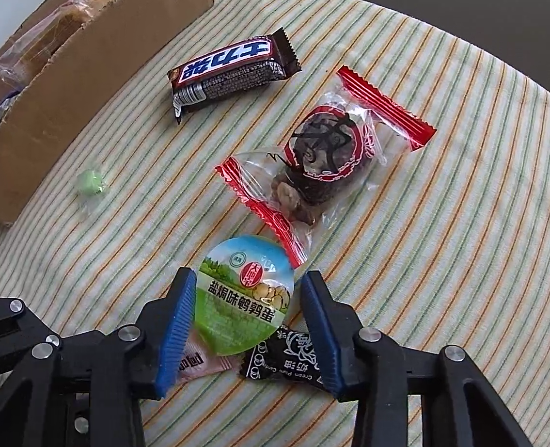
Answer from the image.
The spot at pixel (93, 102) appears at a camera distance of 16.7 centimetres.
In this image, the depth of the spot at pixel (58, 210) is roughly 15.8 centimetres.
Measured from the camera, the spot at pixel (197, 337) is 11.7 centimetres away.
